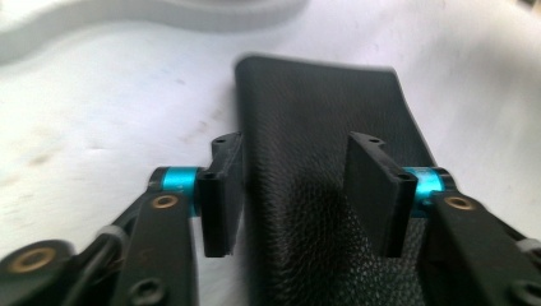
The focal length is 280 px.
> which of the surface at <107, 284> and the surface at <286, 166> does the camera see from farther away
My answer is the surface at <286, 166>.
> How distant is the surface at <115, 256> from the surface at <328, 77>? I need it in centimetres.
Straight line: 11.8cm.
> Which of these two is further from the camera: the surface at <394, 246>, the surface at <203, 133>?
The farther one is the surface at <203, 133>.
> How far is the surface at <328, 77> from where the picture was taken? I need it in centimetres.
13.9cm or so.
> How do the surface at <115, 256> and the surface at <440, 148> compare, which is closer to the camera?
The surface at <115, 256> is in front.
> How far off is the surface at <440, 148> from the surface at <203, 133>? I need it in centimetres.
Estimated: 13.4cm.
